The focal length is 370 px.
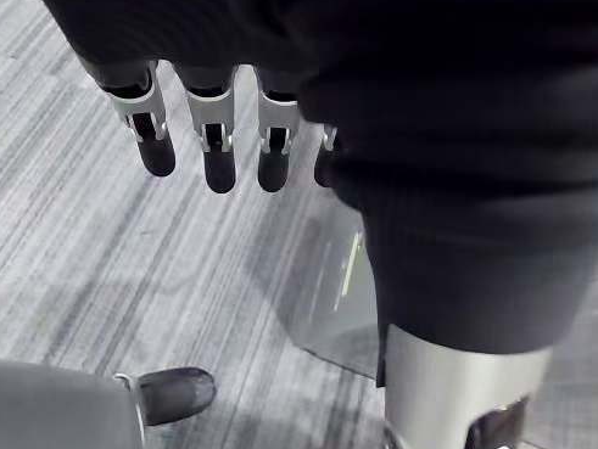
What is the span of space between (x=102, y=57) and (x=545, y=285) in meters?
0.103

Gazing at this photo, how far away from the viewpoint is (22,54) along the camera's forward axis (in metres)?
0.613

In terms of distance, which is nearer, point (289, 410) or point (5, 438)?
point (5, 438)

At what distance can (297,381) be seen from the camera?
1.717ft

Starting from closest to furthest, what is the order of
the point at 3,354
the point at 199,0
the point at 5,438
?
the point at 199,0, the point at 5,438, the point at 3,354

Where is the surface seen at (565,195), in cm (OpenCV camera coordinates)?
(3.8, -0.4, 5.4)

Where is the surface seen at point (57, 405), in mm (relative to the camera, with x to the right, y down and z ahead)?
(-119, 89, 175)

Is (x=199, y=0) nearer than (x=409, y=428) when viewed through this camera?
Yes

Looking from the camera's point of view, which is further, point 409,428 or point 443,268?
point 409,428

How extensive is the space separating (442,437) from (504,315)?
59 millimetres

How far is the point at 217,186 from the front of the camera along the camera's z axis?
18.8 cm

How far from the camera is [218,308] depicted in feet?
1.752

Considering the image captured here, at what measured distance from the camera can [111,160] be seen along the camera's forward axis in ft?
1.906

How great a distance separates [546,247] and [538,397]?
1.488 ft

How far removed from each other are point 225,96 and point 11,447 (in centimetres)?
16.8

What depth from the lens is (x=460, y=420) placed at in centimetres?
10.4

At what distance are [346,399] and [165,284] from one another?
314 millimetres

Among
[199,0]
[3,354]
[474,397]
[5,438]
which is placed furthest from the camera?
[3,354]

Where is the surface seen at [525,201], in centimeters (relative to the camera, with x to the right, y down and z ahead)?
(3.3, -0.3, 5.5)

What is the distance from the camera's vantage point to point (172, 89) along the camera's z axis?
654mm

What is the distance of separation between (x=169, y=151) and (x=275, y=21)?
0.401 feet

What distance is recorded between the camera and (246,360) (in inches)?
20.36

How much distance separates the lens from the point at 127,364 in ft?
1.574
